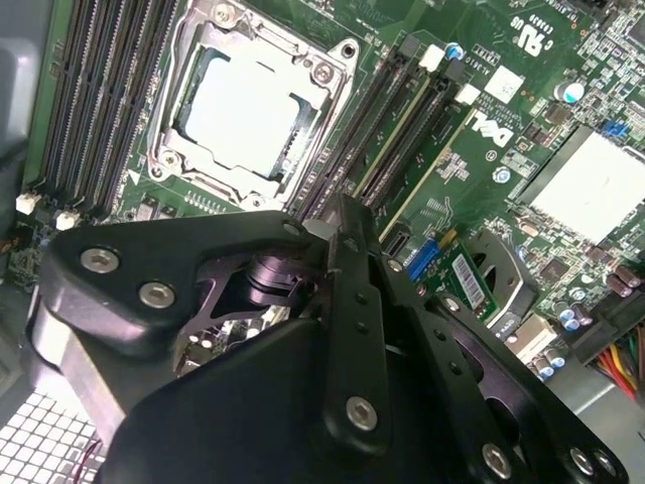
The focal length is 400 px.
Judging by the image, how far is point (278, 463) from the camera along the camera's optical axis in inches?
2.27

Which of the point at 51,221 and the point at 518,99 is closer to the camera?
the point at 518,99

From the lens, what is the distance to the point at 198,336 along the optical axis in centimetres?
23.9

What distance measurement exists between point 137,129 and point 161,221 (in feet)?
0.40

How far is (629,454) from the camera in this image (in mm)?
196

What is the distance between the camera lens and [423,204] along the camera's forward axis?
203mm

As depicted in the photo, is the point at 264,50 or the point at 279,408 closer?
the point at 279,408

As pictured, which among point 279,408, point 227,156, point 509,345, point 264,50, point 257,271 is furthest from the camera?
point 509,345

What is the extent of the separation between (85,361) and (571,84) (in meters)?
0.19

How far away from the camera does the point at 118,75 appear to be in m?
0.18

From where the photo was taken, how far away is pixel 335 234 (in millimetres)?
134

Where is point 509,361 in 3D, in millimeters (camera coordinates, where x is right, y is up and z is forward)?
(51, -33, 108)

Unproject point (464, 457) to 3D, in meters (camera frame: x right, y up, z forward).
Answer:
(0.023, -0.036, 0.065)

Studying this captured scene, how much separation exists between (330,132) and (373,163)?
25 millimetres

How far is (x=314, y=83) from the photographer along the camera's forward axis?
172mm

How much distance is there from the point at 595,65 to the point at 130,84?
0.665ft

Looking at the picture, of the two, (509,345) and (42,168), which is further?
(509,345)

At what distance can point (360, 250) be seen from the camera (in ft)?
0.43

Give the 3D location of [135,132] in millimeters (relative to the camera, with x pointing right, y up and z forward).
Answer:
(-90, 51, 192)

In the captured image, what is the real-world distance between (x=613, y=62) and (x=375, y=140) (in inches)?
4.11

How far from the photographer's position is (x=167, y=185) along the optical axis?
0.668 ft

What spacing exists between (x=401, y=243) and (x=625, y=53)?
124mm

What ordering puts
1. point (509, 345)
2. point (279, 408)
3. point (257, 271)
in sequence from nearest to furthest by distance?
1. point (279, 408)
2. point (257, 271)
3. point (509, 345)
